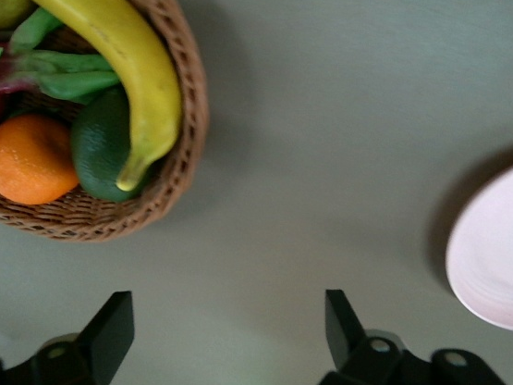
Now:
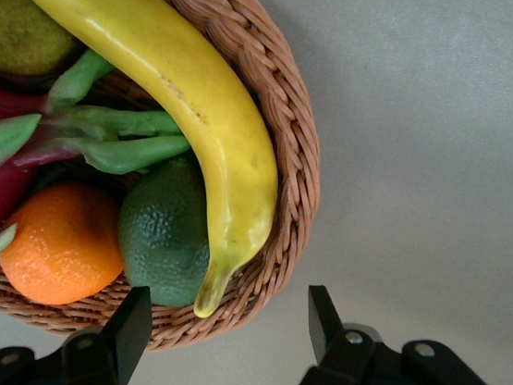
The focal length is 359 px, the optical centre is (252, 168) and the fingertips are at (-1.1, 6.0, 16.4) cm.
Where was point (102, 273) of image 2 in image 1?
[60, 177]
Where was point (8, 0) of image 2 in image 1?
out of view
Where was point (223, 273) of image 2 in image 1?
[138, 161]
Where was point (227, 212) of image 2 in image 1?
[142, 119]
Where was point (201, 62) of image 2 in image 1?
[121, 14]
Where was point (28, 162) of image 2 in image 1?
out of view
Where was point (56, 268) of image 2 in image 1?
[25, 171]
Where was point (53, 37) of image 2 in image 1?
out of view
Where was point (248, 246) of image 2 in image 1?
[157, 144]
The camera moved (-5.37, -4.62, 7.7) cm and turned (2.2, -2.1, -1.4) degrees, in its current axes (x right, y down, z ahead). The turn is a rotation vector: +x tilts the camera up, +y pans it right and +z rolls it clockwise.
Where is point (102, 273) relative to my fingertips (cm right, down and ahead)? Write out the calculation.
In image 1: (60, 177)
Lens distortion: small
Corrected for the turn = (60, 177) rotated by (-2.2, 2.1, 1.4) degrees = (76, 186)
Disparity in y = 186 - 273 = -87 px
Pixels from centre = 186 - 168 = 18 px
Depth = (focal length * move down - pixels from centre * move ahead) / disparity = (359 * (-4.62) - 18 * 7.7) / (-87) = (-1658.58 - 138.6) / (-87) = -1797.18 / (-87) = 20.7 cm
Right of the camera: about -8.8 cm
Down from the camera: about 6.1 cm
Offset = (right, down, depth) - fingertips = (-8.8, 6.1, 20.7) - (-1.1, 6.0, 16.4) = (-7.7, 0.1, 4.3) cm
If I closed now, would that point be between the fingertips? no
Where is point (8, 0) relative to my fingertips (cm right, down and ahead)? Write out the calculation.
In image 1: out of view, so can't triangulate
Depth by eye: about 16.2 cm
Right of the camera: about -11.2 cm
Down from the camera: about -7.7 cm
Offset = (right, down, depth) - fingertips = (-11.2, -7.7, 16.2) - (-1.1, 6.0, 16.4) = (-10.1, -13.7, -0.2) cm
If I closed now, would that point be between the fingertips? no
